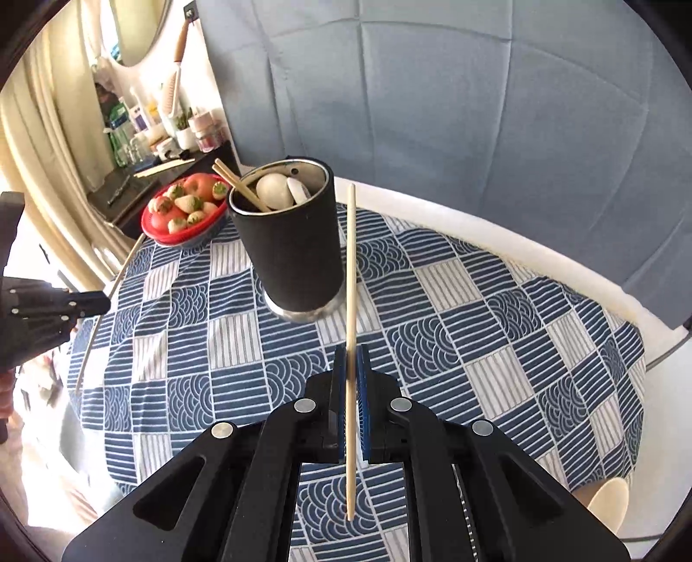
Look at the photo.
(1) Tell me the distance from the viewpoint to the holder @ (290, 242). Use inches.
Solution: 9.1 inches.
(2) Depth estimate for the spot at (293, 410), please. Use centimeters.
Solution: 7.3 centimeters.
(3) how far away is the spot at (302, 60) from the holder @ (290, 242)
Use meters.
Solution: 0.349 meters.
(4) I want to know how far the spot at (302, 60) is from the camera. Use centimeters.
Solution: 31.7 centimeters.
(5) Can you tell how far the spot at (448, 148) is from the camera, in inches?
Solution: 13.3 inches.
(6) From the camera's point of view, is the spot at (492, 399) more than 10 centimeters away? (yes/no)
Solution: Yes.
